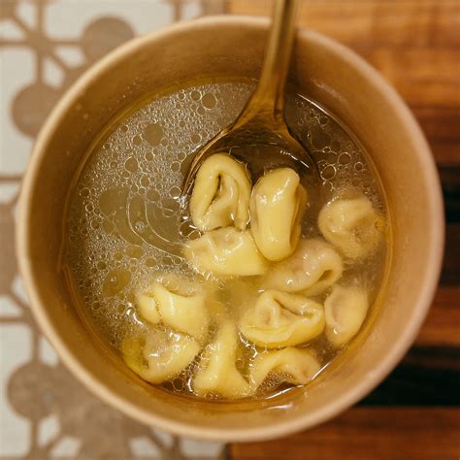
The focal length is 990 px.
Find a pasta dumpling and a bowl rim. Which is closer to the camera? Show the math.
Pasta dumpling: pixel (277, 213), depth: about 28.1 cm
Bowl rim: pixel (301, 417), depth: about 24.9 cm
Depths: 24.9 < 28.1
Answer: bowl rim
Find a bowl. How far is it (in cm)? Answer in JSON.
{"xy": [311, 81], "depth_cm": 27.3}
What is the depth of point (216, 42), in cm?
26.3
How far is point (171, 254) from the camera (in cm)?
28.8
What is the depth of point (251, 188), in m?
0.290
